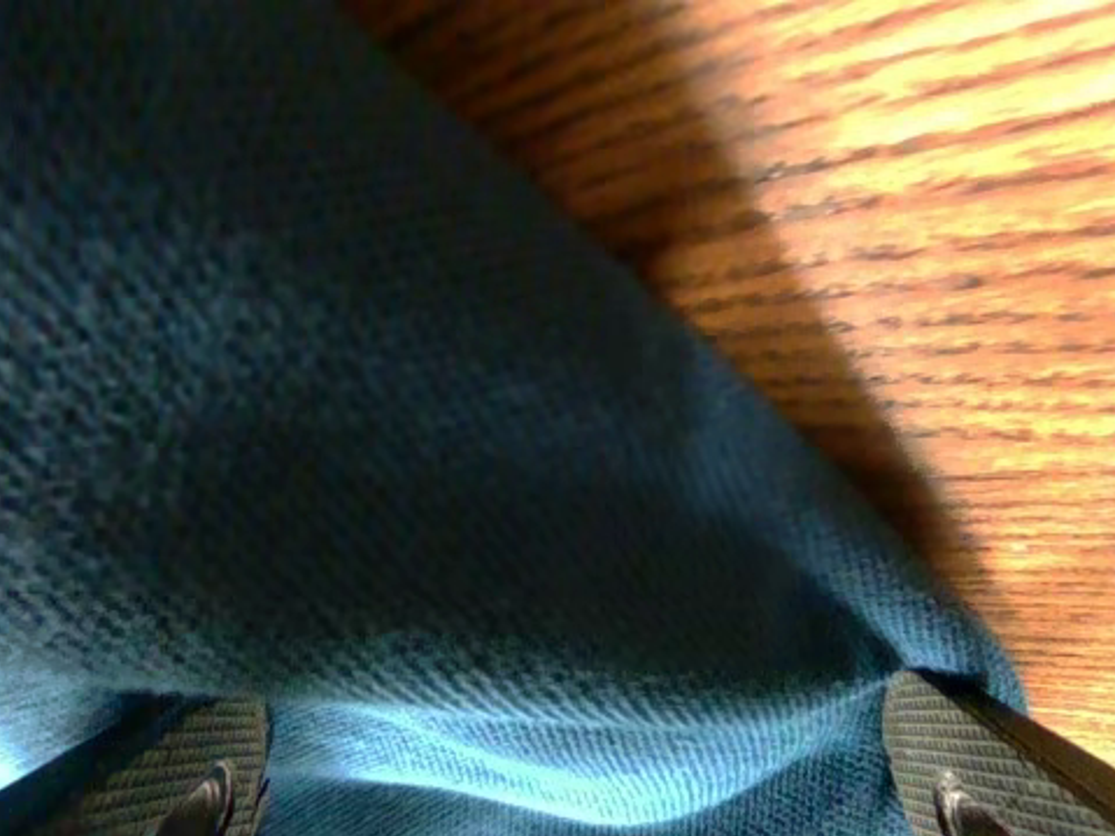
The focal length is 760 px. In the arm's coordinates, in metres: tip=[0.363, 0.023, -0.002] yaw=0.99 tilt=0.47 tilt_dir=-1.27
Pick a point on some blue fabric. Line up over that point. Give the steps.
Blue fabric: pixel (313, 450)
Spot straight below the gripper: (596, 694)
Offset right in the picture ≈ -0.019 m
Offset up in the picture ≈ 0.049 m
Picture right, in the arm's axes = (cos(yaw), sin(yaw)) = (cos(0.99), sin(0.99)) = (0.549, 0.836)
Picture up, in the arm's axes = (-sin(yaw), cos(yaw)) = (-0.836, 0.549)
Move = offset right × picture right + offset up × picture up = -0.019 × (0.549, 0.836) + 0.049 × (-0.836, 0.549) = (-0.051, 0.011) m
Target = tip + move = (0.363, 0.023) + (-0.051, 0.011) = (0.312, 0.034) m
Distance to move = √((-0.051)² + 0.011²) = 0.052 m
Lined up to begin with (within 0.02 m)? 0.052 ≥ 0.02, so no
